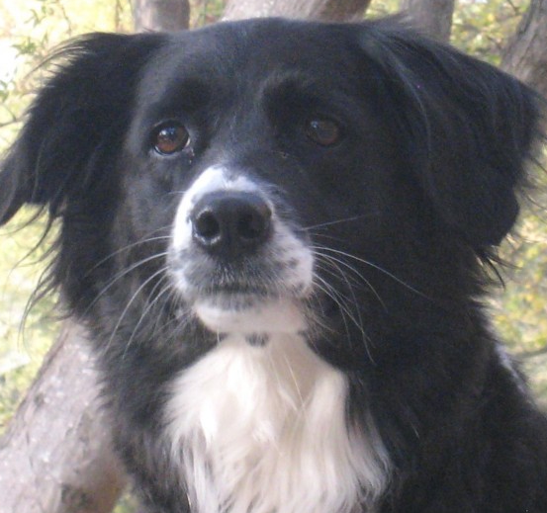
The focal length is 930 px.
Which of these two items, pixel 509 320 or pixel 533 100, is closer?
pixel 533 100

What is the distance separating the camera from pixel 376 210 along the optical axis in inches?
93.9

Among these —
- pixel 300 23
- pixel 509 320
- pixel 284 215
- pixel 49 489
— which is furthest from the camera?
pixel 509 320

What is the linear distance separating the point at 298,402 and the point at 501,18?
5584 mm

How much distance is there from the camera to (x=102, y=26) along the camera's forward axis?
616cm

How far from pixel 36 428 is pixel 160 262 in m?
1.51

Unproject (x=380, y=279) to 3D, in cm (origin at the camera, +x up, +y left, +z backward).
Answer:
(-6, -28, -240)

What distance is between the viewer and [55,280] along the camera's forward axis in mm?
2796

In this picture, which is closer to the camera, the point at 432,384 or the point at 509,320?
the point at 432,384

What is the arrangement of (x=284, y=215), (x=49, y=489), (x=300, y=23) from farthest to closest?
(x=49, y=489) → (x=300, y=23) → (x=284, y=215)

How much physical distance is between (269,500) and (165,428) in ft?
1.15

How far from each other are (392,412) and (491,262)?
527 millimetres

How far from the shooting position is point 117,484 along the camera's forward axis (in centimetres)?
365

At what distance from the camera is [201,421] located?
2481mm

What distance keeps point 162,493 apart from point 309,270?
2.69 ft

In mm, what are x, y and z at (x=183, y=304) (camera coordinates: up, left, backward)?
(-121, 225, -2328)

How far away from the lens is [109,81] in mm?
2771

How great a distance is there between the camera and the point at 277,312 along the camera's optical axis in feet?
7.29

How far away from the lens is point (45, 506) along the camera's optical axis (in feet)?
11.6

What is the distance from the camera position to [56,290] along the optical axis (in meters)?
2.85

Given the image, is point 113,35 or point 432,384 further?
point 113,35

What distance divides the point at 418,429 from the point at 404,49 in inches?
40.0

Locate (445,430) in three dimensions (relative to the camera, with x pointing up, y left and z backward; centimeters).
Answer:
(-44, -43, -234)
